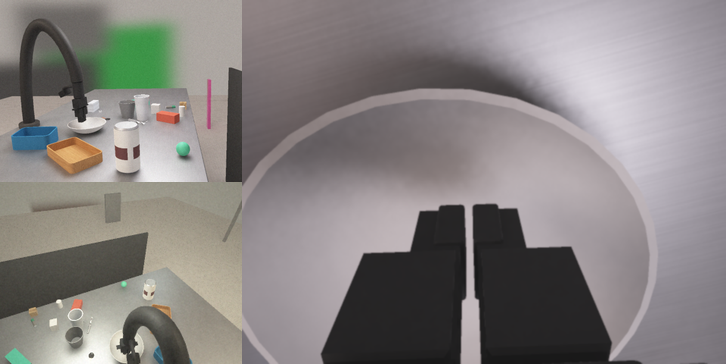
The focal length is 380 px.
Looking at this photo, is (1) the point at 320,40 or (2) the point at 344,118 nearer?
(2) the point at 344,118

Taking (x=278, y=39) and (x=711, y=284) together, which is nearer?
(x=278, y=39)

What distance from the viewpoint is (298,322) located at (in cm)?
15.7

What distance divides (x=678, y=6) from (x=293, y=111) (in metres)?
0.142

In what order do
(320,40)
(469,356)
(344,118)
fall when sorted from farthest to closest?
(469,356) > (320,40) > (344,118)

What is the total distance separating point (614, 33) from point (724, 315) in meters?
0.162

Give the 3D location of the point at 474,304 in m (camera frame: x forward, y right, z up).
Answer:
(0.182, -0.005, -0.059)

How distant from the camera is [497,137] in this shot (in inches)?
5.21

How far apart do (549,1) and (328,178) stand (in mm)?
99

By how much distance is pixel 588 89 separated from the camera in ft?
0.463

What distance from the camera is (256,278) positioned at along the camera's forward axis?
0.139 metres

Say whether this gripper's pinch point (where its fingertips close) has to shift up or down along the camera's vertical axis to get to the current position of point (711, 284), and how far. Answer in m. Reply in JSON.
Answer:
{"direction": "down", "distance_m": 0.034}

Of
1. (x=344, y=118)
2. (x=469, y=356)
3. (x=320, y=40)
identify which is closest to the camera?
(x=344, y=118)

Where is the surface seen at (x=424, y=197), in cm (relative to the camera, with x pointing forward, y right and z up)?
(15.3, -2.4, -0.6)

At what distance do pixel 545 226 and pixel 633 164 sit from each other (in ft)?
0.147

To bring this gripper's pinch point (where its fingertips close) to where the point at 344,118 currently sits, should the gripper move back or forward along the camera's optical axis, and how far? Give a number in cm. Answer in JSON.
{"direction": "back", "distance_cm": 1.9}

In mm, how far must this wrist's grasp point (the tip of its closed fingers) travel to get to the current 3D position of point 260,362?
153

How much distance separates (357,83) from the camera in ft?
0.444

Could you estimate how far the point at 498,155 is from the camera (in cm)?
14.2

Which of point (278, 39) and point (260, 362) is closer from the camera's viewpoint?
point (278, 39)

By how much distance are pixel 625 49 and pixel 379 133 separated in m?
0.092

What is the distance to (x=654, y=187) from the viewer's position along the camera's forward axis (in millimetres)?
162

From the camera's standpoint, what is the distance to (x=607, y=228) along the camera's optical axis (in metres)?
0.147

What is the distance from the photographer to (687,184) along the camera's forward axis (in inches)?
6.39

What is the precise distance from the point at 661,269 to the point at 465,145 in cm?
11.7

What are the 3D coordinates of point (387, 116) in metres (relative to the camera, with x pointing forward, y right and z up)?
(0.117, -0.030, 0.020)

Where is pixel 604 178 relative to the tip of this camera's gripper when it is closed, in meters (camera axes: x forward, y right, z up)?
(0.002, 0.046, 0.018)
